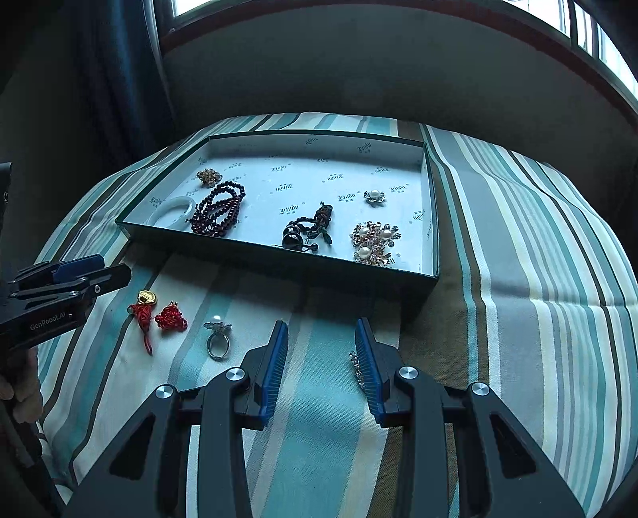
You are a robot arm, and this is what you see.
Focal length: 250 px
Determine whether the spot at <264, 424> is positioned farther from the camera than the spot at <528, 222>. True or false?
False.
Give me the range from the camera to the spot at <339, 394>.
13.0 cm.
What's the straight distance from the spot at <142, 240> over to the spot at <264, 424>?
24.8 cm.
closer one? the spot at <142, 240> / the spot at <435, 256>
The spot at <435, 256>.
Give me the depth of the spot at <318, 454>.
10.7 cm.
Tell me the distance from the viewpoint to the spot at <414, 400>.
6.0 cm.
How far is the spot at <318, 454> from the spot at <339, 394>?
4.0 cm.
